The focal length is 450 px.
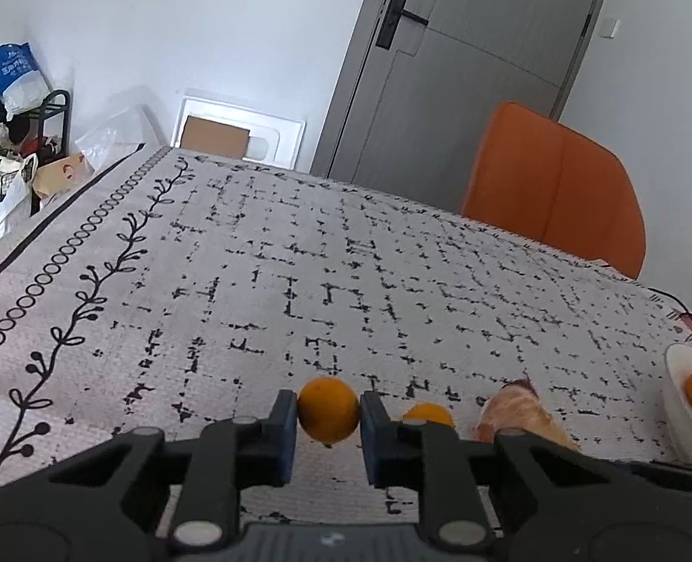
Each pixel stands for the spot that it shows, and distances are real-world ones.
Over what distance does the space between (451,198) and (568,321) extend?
151.3 cm

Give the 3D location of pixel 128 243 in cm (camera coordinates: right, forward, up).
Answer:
(-13.9, 26.5, 2.5)

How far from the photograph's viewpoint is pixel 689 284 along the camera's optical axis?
928mm

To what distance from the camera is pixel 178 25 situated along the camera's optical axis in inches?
53.30

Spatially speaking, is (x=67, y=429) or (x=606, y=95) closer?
(x=67, y=429)

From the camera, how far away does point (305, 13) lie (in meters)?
1.39

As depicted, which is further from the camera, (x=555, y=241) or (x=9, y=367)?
(x=555, y=241)

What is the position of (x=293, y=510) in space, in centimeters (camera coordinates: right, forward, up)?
(-1.9, 15.3, -8.6)

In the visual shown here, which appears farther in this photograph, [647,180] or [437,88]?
[437,88]

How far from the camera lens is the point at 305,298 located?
0.27 meters

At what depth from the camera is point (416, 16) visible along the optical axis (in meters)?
1.41

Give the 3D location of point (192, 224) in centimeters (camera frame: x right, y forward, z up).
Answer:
(-11.0, 30.9, 4.1)

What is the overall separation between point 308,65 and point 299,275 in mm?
1430

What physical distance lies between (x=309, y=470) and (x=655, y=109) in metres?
1.50

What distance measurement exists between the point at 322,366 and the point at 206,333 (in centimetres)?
6.0

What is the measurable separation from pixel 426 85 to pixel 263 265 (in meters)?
1.49

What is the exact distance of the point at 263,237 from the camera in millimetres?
321

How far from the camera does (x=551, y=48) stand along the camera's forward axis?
1.48m

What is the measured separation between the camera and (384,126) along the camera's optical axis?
162.1 centimetres

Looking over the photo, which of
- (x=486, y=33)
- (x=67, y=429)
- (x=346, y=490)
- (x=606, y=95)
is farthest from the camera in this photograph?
(x=486, y=33)

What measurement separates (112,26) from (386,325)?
5.515 ft

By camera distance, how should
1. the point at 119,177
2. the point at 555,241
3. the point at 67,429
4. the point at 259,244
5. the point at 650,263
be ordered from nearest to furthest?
the point at 67,429 < the point at 259,244 < the point at 119,177 < the point at 555,241 < the point at 650,263

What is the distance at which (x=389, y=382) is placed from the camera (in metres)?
0.23
